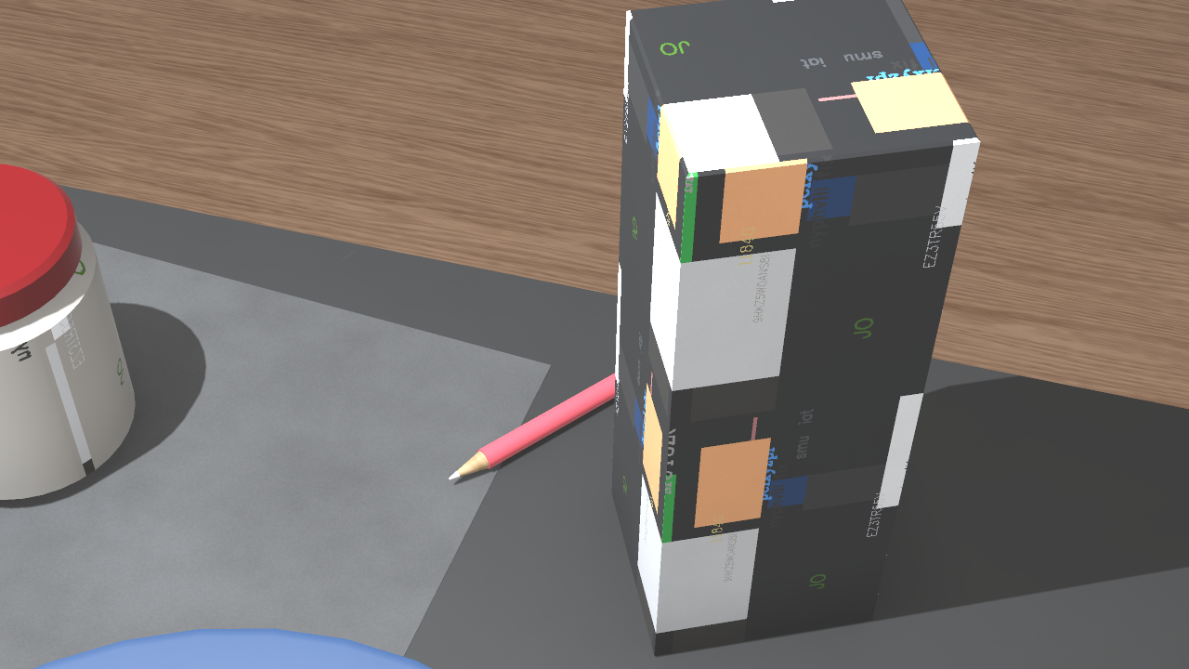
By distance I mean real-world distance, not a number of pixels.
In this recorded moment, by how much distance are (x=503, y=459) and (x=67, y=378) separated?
14.8 centimetres

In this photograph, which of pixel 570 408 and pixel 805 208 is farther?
pixel 570 408

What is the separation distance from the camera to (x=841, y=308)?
0.44 m

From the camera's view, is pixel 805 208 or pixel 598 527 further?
pixel 598 527

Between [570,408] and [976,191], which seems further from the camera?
[976,191]

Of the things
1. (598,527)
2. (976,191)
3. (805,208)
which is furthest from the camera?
(976,191)

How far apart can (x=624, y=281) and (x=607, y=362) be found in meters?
0.13

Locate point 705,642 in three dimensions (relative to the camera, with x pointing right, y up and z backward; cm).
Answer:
(3.5, -9.8, -54.1)

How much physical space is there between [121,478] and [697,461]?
225 mm

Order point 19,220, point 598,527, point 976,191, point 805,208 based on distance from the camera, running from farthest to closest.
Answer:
1. point 976,191
2. point 598,527
3. point 19,220
4. point 805,208

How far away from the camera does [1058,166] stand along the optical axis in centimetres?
181.3

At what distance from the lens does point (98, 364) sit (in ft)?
1.85

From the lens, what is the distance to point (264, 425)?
1.990 ft

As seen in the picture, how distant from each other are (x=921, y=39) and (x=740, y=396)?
105 millimetres

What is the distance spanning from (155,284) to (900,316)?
0.33 metres

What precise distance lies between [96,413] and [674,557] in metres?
0.21

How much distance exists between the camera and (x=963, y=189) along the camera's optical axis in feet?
1.37

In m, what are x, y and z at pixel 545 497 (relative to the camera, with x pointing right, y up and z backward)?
(-0.017, -0.056, -0.586)

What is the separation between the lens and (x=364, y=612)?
552 millimetres

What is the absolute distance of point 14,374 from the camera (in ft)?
1.76

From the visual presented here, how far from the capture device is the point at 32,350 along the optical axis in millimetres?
533

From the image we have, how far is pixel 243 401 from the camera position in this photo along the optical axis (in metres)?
0.61

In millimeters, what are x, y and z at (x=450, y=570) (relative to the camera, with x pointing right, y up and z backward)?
(-48, -78, -564)
